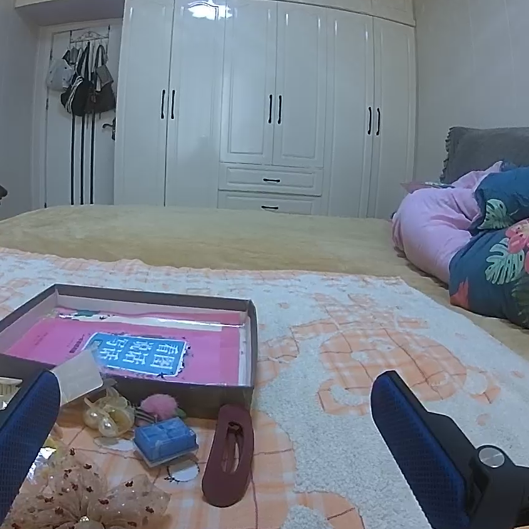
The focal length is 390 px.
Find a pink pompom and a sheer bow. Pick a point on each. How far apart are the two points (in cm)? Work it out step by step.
Pink pompom: at (159, 407), depth ≈ 30.7 cm
Sheer bow: at (84, 510), depth ≈ 19.6 cm
Gap in the image plane ≈ 4.9 cm
Depth gap = 30.7 - 19.6 = 11.1 cm
Total distance = √(gap in the image plane² + depth gap²) = √(4.9² + 11.1²) = 12.1 cm
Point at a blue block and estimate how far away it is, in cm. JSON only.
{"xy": [164, 441], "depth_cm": 26.9}
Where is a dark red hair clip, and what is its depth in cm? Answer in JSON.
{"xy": [228, 454], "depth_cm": 26.6}
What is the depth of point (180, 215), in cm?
162.2
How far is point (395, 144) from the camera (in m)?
2.69
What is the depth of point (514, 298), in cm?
53.3
